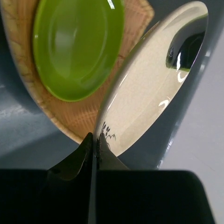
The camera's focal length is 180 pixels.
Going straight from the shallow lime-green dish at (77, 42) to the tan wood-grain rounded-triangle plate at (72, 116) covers 3.6 inches.
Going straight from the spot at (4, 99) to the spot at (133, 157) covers 10.7 inches.
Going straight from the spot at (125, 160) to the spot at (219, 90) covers 15.4 inches.
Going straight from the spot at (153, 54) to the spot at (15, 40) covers 4.2 inches.
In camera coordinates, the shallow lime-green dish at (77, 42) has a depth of 8.3 inches.
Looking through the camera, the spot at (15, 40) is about 5.2 inches away.
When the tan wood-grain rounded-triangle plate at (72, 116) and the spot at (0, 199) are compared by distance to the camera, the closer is the spot at (0, 199).
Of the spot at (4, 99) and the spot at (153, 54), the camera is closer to the spot at (153, 54).
